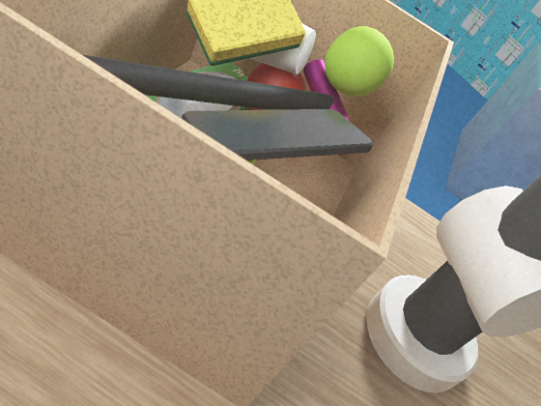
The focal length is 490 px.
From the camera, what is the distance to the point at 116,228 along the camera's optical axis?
34.0 centimetres

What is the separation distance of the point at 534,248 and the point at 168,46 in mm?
474

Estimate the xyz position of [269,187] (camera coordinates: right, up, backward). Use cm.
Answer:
(-0.1, 0.9, -26.7)

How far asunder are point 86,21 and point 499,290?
415 millimetres

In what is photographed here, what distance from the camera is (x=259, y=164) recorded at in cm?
61.8

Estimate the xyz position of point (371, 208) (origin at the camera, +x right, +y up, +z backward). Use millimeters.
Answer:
(77, -4, -369)

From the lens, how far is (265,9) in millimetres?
473

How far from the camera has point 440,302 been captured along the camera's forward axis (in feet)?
1.498

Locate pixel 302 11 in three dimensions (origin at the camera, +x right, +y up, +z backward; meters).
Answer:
(0.041, 0.241, -0.605)

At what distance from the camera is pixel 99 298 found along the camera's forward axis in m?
0.399

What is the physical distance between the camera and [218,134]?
1.149ft

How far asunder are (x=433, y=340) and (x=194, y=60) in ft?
1.617

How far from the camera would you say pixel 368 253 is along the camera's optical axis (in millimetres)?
266

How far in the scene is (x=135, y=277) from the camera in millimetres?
363

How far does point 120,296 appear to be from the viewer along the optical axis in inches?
15.16
